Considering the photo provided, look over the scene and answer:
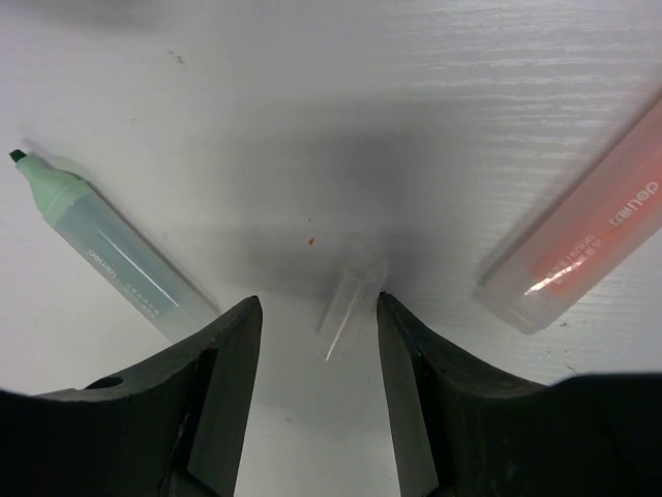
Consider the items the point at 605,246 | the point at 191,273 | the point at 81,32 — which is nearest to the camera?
the point at 605,246

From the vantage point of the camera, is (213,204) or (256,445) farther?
(256,445)

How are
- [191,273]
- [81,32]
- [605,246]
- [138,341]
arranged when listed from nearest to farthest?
[605,246]
[81,32]
[191,273]
[138,341]

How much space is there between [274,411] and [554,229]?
0.466 ft

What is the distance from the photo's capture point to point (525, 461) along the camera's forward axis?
42 millimetres

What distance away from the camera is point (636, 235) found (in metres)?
0.114

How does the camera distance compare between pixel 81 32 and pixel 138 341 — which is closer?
pixel 81 32

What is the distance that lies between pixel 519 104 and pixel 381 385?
0.116 meters

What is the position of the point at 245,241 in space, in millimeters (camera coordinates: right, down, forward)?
(-33, -4, 156)

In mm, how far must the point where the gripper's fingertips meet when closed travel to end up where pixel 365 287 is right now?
19

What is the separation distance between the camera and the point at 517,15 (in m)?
0.108

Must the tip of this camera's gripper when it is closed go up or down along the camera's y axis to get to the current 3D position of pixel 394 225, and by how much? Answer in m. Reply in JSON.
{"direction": "up", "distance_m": 0.028}

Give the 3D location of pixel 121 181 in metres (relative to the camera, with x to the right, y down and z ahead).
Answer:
(-0.082, -0.027, 0.158)

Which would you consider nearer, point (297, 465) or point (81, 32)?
point (81, 32)

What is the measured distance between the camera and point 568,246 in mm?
120

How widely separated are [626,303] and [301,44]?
133 mm

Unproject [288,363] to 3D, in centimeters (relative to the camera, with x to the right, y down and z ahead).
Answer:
(-1.9, 4.9, 17.7)

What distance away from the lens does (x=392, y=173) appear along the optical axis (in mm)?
133

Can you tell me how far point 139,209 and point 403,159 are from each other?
0.105m

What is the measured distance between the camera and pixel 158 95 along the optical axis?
0.461 ft

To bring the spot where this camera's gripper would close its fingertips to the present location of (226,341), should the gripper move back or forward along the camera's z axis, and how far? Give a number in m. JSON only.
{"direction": "back", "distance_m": 0.049}

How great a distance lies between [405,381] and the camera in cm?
9.1

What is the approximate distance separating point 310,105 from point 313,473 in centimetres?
17.3

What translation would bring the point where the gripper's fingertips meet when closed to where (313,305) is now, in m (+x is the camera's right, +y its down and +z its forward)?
(-0.002, 0.002, 0.012)

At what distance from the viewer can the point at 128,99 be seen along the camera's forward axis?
143mm

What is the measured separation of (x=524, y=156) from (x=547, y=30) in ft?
0.110

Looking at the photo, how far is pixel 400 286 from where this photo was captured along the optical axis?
149 millimetres
